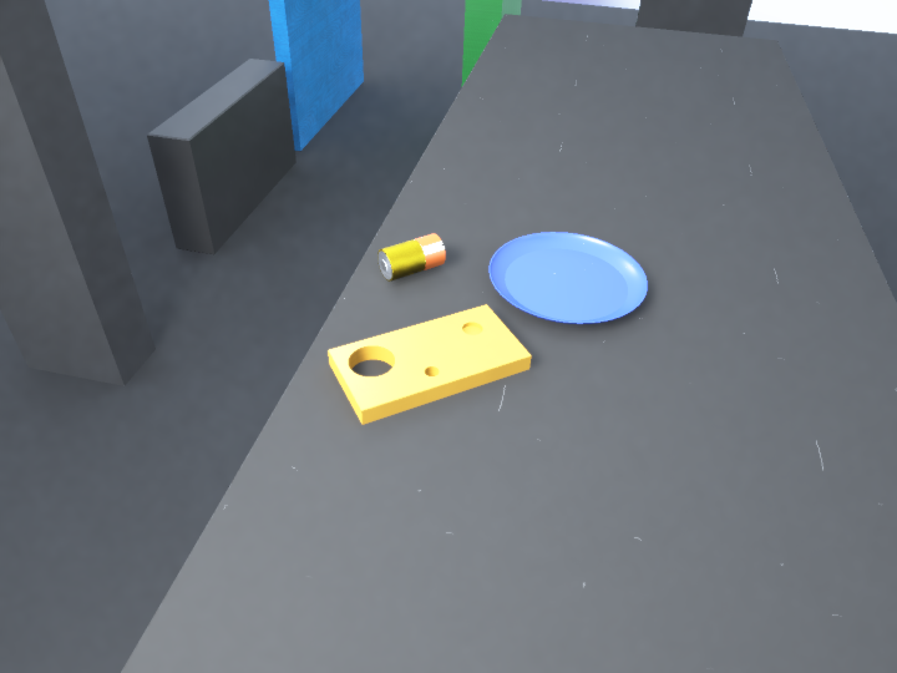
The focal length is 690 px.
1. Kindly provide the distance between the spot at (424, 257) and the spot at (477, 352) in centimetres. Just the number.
14.2
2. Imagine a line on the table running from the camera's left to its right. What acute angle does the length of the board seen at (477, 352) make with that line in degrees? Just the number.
27
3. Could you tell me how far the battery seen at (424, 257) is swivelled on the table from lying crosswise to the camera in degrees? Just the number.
32
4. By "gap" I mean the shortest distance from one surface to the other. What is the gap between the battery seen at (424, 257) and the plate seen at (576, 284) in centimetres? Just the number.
4.5
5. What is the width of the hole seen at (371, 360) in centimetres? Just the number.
3.9
